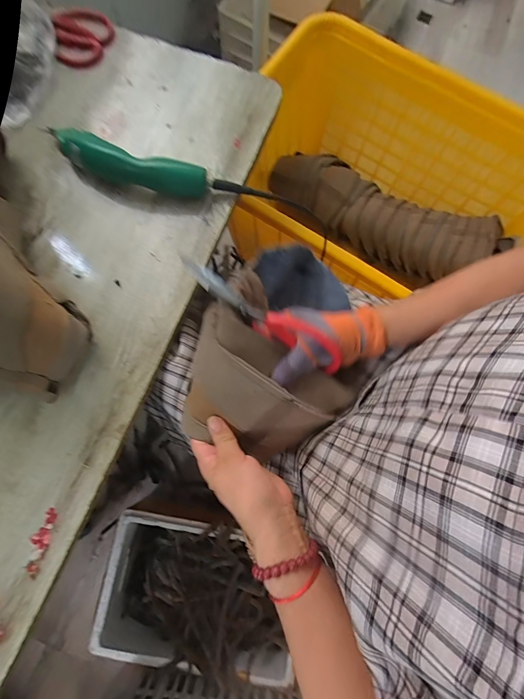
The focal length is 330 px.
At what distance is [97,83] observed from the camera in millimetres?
508

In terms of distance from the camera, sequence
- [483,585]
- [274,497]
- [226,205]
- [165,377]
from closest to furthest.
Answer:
[483,585], [274,497], [165,377], [226,205]

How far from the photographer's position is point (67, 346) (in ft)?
1.066

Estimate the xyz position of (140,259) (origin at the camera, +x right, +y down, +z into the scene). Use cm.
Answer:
(-16.2, -12.0, 43.8)

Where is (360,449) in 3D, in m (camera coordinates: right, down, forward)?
(0.082, 0.084, 0.275)

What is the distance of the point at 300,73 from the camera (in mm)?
824

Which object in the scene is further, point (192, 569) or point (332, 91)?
point (332, 91)

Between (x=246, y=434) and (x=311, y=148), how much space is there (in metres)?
0.999

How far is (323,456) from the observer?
0.320 metres

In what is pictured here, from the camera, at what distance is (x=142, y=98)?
502mm

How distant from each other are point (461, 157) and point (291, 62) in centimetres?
47.0

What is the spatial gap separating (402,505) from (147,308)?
35.5 centimetres

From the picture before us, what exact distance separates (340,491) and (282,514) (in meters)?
0.060

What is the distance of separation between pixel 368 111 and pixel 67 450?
0.974m

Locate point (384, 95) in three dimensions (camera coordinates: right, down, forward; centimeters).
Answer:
(28.2, -58.8, 75.9)

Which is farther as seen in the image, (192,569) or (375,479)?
(192,569)

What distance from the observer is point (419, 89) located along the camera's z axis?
70.4 centimetres

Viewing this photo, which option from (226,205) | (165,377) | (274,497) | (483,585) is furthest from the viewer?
(226,205)

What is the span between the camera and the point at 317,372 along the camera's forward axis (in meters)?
0.346

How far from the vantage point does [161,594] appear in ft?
2.235

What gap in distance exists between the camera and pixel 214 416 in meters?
0.332

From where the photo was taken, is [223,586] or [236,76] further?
[223,586]

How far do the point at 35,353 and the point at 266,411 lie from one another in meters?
0.225
